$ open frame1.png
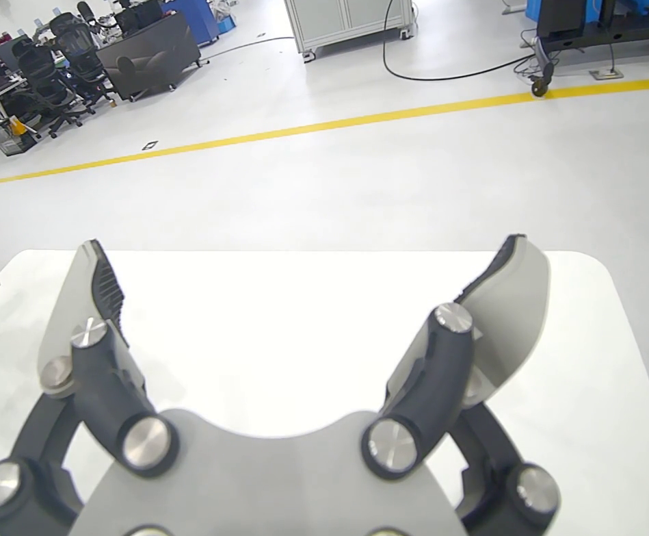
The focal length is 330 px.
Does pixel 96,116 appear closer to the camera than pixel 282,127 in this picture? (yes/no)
No

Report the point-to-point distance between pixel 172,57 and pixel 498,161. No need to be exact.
Approx. 2.9 meters

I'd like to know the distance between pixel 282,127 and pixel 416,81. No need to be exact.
Approx. 0.9 meters

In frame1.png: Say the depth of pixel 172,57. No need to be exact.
Approx. 2.7 meters

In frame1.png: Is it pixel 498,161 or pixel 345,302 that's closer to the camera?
Pixel 345,302

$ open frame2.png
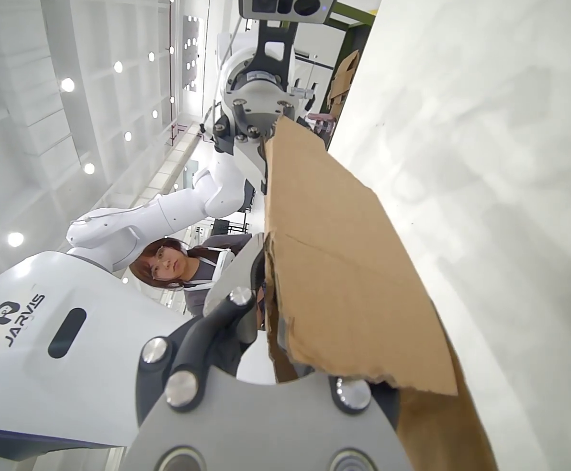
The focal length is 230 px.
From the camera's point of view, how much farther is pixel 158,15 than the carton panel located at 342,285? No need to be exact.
Approx. 4.7 meters

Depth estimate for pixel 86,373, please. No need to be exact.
Approx. 0.3 meters

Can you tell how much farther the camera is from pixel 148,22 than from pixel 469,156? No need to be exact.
Approx. 4.3 meters

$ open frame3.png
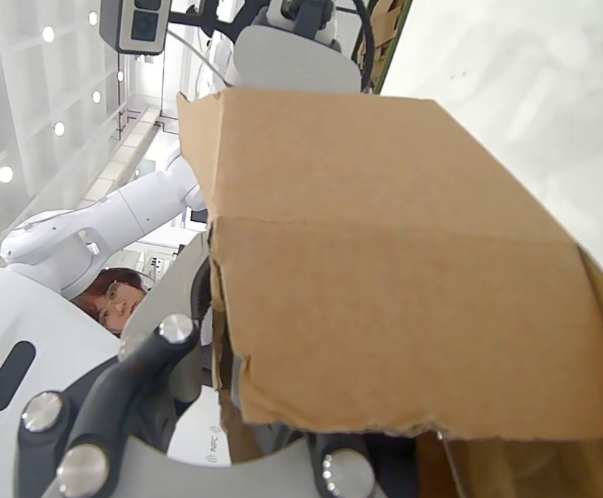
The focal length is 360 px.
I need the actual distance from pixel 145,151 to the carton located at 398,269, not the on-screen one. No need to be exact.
Approx. 6.8 meters

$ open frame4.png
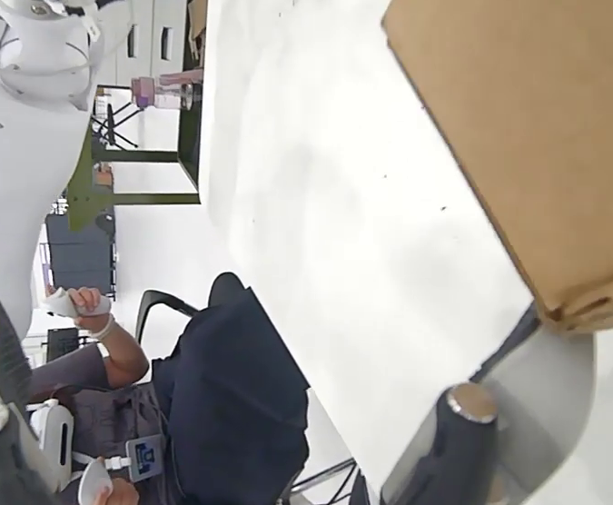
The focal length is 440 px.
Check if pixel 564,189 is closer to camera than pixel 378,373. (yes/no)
Yes

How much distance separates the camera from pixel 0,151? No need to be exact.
Approx. 0.3 meters

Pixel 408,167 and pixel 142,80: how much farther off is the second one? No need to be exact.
Approx. 0.8 meters

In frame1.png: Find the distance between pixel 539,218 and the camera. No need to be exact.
Approx. 1.1 meters

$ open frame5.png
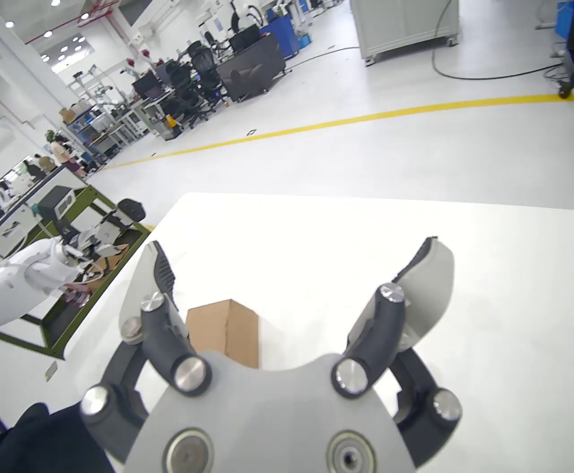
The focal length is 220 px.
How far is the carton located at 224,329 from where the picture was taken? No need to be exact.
Approx. 0.3 meters

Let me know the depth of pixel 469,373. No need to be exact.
Approx. 0.2 meters

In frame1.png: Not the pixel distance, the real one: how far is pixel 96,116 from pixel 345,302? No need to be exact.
Approx. 4.3 meters

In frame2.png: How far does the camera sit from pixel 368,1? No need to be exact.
Approx. 1.8 meters

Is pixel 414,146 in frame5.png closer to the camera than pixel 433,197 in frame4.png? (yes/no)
No

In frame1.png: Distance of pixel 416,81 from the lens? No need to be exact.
Approx. 2.0 meters

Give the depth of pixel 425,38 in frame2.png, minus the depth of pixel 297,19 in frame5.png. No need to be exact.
-3.3 meters

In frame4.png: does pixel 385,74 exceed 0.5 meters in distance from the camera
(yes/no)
No

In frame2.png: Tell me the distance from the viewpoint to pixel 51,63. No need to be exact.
Approx. 3.0 meters

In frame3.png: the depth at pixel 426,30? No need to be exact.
Approx. 0.5 meters

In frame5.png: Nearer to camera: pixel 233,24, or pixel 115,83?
Pixel 233,24

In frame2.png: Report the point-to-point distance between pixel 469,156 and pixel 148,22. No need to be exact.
Approx. 7.2 meters

